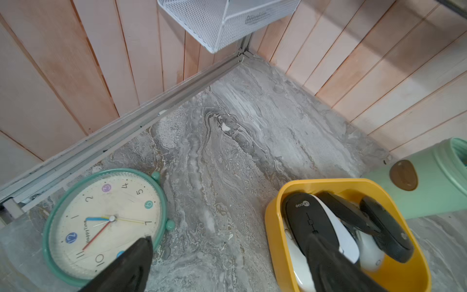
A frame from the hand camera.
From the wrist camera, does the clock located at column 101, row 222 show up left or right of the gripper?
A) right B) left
B
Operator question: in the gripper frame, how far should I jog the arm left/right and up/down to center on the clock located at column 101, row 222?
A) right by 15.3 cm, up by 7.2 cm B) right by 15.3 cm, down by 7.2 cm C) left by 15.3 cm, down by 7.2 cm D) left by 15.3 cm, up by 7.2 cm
C
